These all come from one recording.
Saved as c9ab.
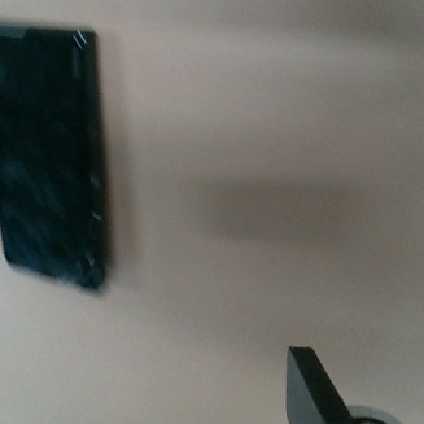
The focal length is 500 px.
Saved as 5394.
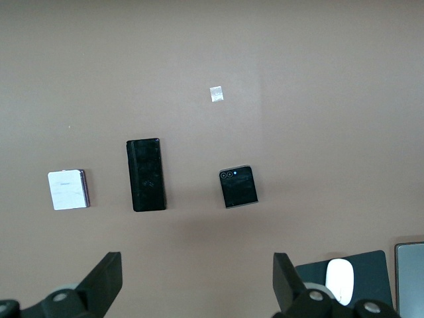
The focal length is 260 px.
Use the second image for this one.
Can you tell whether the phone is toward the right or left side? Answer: left
